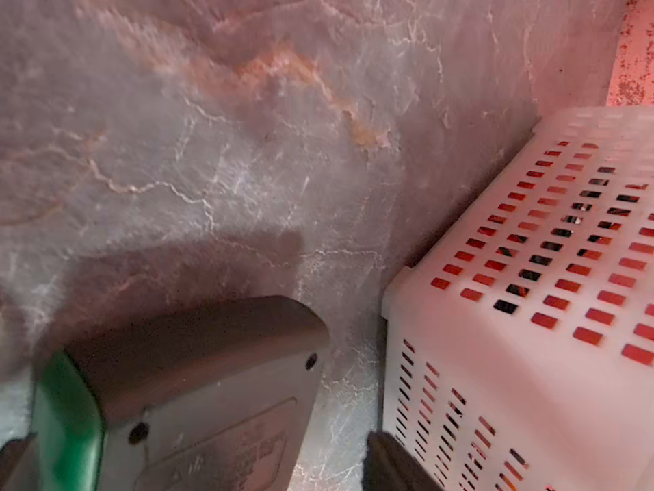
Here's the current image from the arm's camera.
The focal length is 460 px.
How far is the surface at column 206, row 450 from the surface at column 347, row 215? Approximately 10.0 centimetres.
Is the surface at column 347, row 215 more than 30 centimetres from where the picture was taken? (yes/no) no
From this vantage point, how far off is the surface at column 434, row 324? Estimated at 23.0 centimetres.
Tell me how far into the scene the surface at column 412, row 51 sits, measured from the camera. Approximately 17.5 centimetres.
Checking: how far is the surface at column 406, row 107 from my camera right now? Looks like 19.0 centimetres.
Tell me the distance between the surface at column 434, row 324 and the surface at column 412, row 51. Somewhere around 11.3 centimetres.
Is the surface at column 350, row 470 at less than 16 centimetres from the camera? (yes/no) no
Which one is less deep in the scene, the surface at column 206, row 450 or the surface at column 485, row 1? The surface at column 206, row 450, by the look of it.
